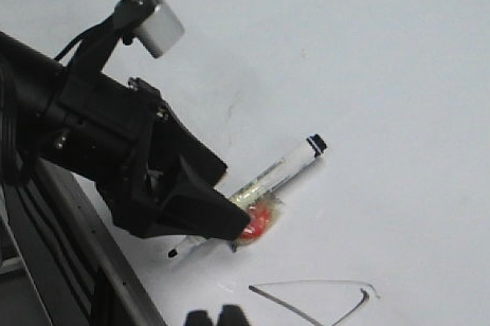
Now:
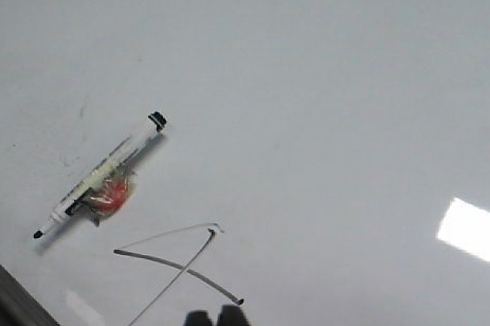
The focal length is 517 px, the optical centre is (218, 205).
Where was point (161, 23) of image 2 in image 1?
[333, 13]
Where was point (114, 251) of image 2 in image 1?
[249, 287]
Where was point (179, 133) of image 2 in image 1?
[339, 159]
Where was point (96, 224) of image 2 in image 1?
[233, 250]
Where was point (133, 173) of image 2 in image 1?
[281, 201]
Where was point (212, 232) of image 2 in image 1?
[365, 294]
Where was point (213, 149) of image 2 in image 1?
[378, 189]
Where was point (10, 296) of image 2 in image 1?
[139, 310]
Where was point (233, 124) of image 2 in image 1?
[408, 161]
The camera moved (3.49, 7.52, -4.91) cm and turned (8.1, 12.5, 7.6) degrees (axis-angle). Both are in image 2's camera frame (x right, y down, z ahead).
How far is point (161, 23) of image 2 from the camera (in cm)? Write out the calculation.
In image 1: (333, 13)
Lens distortion: small
Without the rotation = (333, 13) rotated by (-8.1, -12.5, -7.6) degrees = (196, 90)
Disparity in y = 90 − 23 = 67 px
Pixels from centre = 90 − 205 = -115 px
Depth = (focal length × move down − pixels from centre × move ahead) ÷ disparity = (517 × 7.52 − (-115) × (-4.91)) ÷ 67 = (3887.84 − 564.65) ÷ 67 = 3323.19 ÷ 67 = 49.6 cm
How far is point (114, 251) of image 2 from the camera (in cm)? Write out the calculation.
In image 1: (249, 287)
Lens distortion: small
Without the rotation = (249, 287) rotated by (-8.1, -12.5, -7.6) degrees = (151, 368)
Disparity in y = 368 − 251 = 117 px
Pixels from centre = 368 − 205 = 163 px
Depth = (focal length × move down − pixels from centre × move ahead) ÷ disparity = (517 × 7.52 − 163 × (-4.91)) ÷ 117 = (3887.84 − (-800.33)) ÷ 117 = 4688.17 ÷ 117 = 40.1 cm
